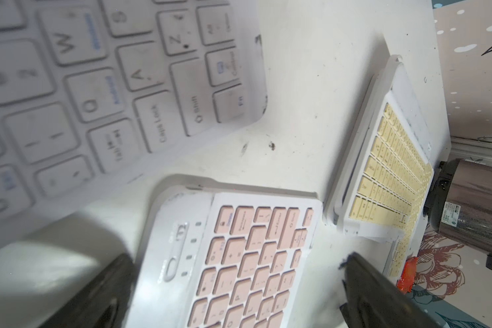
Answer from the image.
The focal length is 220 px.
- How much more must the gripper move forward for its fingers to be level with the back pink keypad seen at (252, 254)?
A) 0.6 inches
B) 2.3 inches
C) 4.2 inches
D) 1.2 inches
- D) 1.2 inches
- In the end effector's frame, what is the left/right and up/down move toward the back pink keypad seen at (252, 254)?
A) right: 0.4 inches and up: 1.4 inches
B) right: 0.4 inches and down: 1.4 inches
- B) right: 0.4 inches and down: 1.4 inches
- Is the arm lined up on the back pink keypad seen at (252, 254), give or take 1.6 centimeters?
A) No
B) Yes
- A) No
